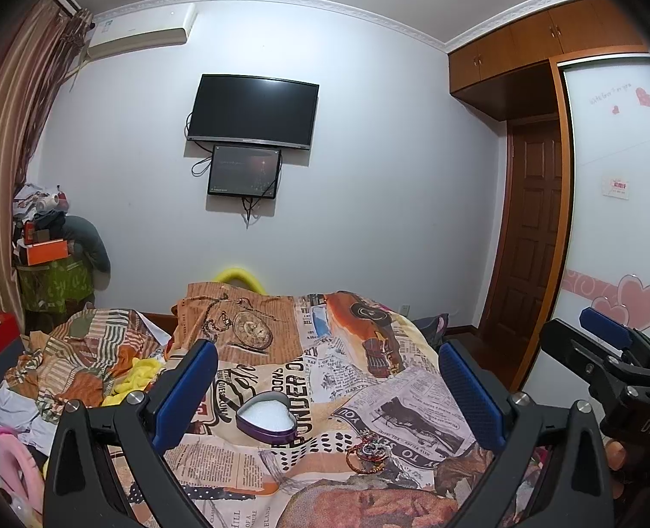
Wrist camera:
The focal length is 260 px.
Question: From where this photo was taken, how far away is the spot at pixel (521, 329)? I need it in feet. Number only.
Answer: 5.3

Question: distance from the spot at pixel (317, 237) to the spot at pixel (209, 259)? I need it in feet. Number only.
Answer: 2.2

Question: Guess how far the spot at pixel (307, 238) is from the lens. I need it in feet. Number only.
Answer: 5.4

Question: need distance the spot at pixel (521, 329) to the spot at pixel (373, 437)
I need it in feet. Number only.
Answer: 6.5

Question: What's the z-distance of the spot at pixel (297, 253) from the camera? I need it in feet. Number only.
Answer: 5.4

